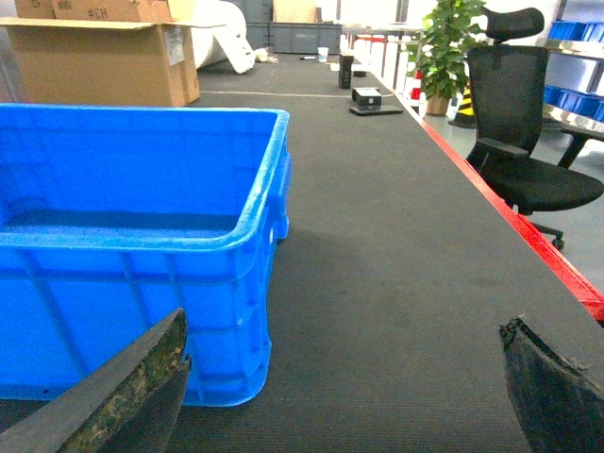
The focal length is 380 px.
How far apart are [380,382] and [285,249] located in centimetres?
23.4

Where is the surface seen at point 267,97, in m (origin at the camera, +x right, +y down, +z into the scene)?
(-0.147, -0.487, 1.350)

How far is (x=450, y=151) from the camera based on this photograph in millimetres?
917

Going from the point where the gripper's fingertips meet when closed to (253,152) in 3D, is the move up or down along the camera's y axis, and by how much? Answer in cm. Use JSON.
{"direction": "up", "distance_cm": 13.3}

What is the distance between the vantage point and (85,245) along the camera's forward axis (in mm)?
225

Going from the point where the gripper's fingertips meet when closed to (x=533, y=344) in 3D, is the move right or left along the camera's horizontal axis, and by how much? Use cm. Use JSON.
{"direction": "right", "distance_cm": 4.4}

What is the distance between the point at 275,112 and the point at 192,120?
10.8cm

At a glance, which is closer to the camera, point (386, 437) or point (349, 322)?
point (386, 437)

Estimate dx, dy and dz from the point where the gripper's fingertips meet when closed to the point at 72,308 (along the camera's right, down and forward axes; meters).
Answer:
(-0.169, 0.027, 0.154)

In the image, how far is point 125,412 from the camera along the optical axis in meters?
0.069

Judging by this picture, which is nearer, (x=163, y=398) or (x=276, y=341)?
(x=163, y=398)

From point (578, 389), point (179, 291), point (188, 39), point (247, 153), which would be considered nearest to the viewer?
point (578, 389)

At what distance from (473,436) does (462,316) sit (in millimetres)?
139

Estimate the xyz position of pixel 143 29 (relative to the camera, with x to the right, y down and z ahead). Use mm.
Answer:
(-440, -547, 1009)

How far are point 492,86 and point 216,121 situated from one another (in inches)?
63.78

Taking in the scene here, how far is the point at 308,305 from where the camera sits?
42.5 cm

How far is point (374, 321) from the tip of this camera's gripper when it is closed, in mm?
318

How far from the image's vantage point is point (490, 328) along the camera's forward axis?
15.80 inches

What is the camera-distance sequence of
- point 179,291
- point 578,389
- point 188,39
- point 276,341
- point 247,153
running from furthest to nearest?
point 188,39, point 247,153, point 276,341, point 179,291, point 578,389

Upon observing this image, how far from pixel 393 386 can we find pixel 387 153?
659mm

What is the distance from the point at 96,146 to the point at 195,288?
0.378 meters

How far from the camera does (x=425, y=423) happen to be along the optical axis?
1.021 ft

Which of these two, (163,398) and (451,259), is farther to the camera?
(451,259)

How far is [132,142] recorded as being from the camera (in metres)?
0.511

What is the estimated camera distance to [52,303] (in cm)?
25.3

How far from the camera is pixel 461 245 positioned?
1.795 feet

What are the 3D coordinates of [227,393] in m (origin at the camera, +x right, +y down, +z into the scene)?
(-0.065, 0.127, 0.303)
